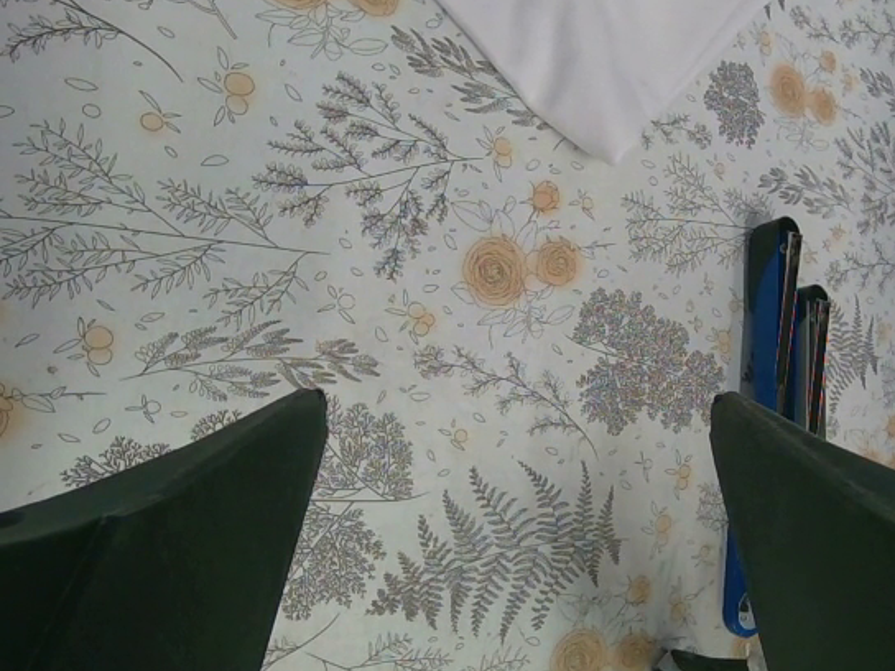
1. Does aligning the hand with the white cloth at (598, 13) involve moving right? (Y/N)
Y
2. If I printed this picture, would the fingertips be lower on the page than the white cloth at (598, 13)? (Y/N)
Y
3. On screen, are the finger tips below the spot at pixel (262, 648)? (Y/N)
N
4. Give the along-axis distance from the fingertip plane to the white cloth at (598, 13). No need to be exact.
Approx. 12 in
